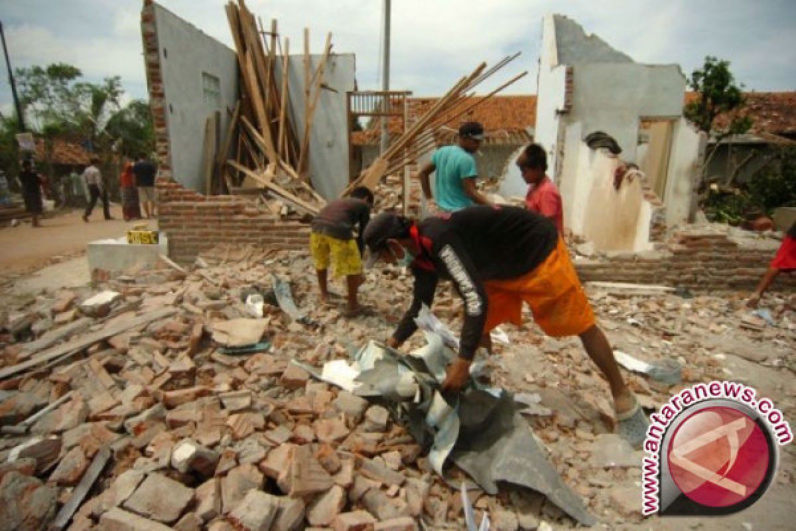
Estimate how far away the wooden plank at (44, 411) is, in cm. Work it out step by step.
Edge pixels: (24, 425), (73, 390)
Physical size ≈ 37.2 cm
Size in the image = √((73 - 24)² + (425 - 390)²) = 60 px
Focal length ≈ 450 px
Depth = focal length × physical size / size in the image = 450 × 37.2 / 60 = 279.0 cm
